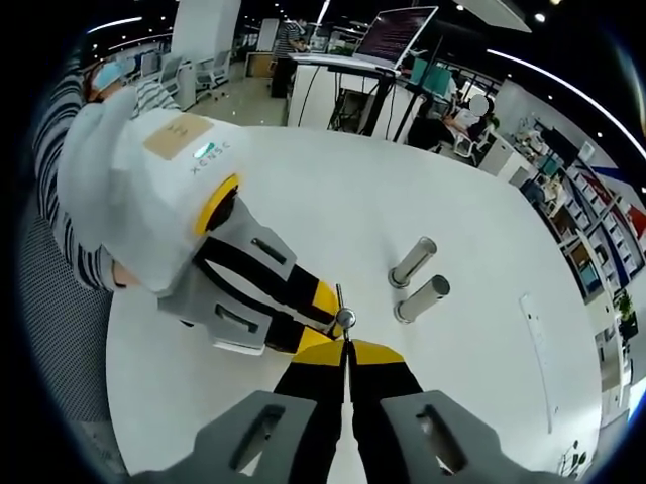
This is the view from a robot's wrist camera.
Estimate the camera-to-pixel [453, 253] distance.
28.2 centimeters
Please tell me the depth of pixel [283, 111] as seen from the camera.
231.5 centimeters
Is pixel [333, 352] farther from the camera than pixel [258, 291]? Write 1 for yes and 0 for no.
0
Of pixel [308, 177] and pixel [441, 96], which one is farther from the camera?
pixel [441, 96]
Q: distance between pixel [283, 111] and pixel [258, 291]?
285.6 centimeters
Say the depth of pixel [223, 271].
18.7 centimeters
